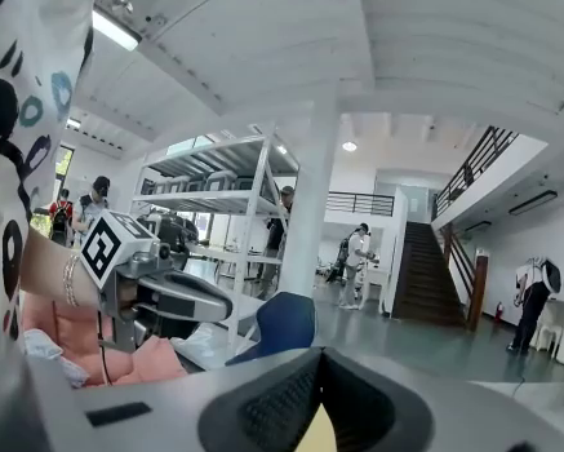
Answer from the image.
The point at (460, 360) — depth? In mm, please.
1123
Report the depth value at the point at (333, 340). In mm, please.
1839
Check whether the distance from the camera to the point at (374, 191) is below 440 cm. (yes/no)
no
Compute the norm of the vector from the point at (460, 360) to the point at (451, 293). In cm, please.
233.3
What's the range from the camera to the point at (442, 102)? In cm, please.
128.1
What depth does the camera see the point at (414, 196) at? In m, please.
6.500
